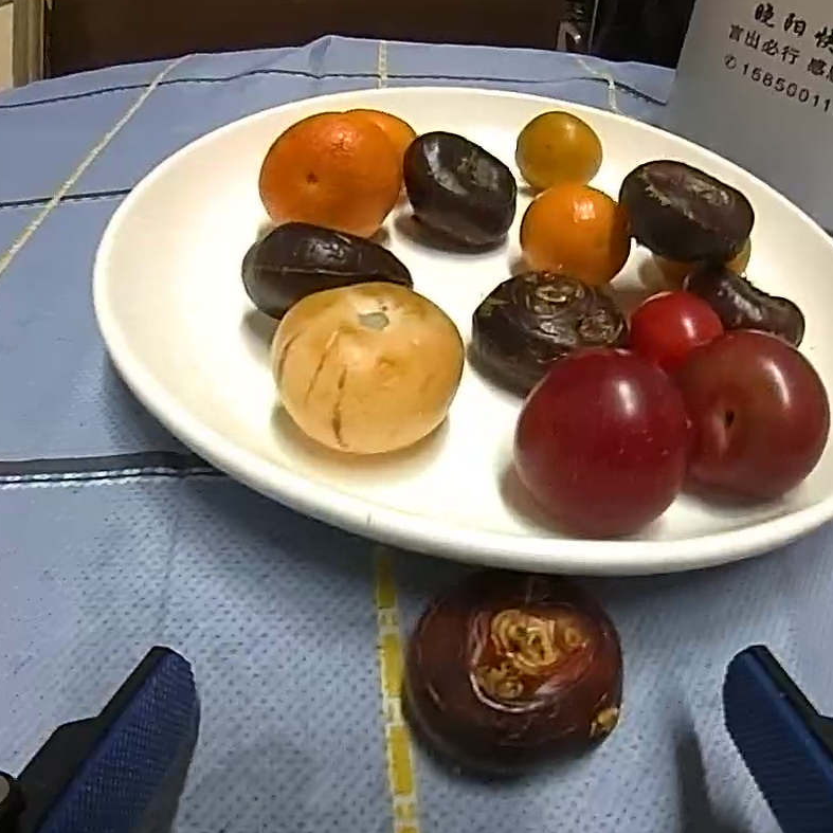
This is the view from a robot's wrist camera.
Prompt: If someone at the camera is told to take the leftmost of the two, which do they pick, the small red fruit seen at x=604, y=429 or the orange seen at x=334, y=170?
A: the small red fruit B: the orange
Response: B

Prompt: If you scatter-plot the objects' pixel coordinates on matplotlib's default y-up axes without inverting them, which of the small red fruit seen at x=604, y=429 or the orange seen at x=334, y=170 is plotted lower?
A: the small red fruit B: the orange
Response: B

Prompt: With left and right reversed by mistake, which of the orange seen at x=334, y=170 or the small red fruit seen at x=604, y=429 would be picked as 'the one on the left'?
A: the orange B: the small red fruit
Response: B

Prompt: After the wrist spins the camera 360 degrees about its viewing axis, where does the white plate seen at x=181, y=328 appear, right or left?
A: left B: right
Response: A

